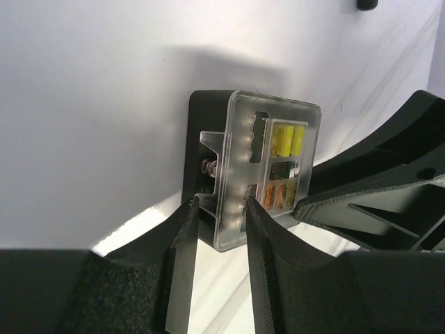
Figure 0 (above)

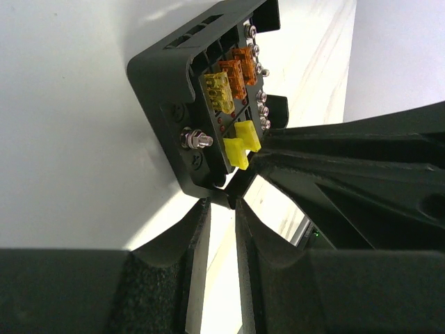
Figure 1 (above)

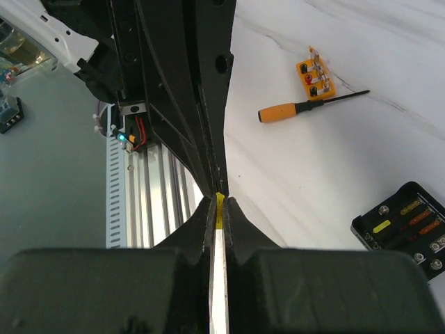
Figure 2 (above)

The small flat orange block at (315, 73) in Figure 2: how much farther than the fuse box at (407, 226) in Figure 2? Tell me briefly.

Around 13.2 centimetres deeper.

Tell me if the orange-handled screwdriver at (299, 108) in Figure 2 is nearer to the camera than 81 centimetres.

yes

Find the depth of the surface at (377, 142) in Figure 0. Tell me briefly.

19.2 centimetres, roughly.

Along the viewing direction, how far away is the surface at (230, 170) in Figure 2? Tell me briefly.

I'd say 41.5 centimetres.

